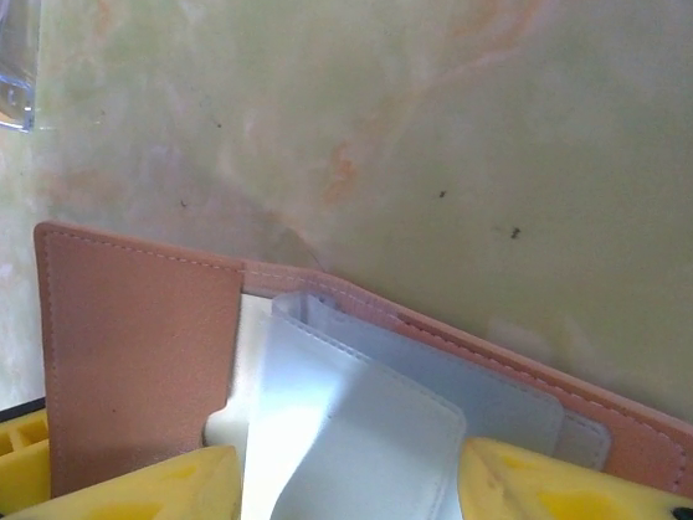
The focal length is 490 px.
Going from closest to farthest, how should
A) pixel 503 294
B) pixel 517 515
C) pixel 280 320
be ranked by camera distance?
pixel 517 515
pixel 503 294
pixel 280 320

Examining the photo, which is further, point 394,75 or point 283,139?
point 283,139

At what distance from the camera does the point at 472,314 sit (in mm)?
99

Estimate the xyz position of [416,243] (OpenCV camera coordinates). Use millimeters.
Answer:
(15, -3, 105)

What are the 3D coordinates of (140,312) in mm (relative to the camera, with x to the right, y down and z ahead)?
(-55, 14, 128)

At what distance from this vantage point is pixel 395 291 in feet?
0.36

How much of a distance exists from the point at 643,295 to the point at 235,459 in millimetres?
79

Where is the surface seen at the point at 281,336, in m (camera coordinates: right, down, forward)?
(-0.016, 0.018, 0.115)

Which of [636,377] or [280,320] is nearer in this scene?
[636,377]

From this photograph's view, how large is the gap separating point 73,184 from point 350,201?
147mm

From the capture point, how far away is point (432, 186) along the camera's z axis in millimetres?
101

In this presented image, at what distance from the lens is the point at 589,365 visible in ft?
0.28

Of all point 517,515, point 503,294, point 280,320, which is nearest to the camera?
point 517,515

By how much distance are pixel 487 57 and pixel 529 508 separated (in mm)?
76

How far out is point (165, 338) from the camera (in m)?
0.13

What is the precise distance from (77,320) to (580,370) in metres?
0.12

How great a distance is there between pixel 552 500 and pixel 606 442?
0.02m

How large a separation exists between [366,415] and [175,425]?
0.06 metres

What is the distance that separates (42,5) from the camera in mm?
199

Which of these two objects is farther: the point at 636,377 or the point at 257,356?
the point at 257,356

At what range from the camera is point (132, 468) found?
0.465 ft

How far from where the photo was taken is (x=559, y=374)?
8.8 cm

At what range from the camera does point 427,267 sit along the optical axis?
0.10 meters
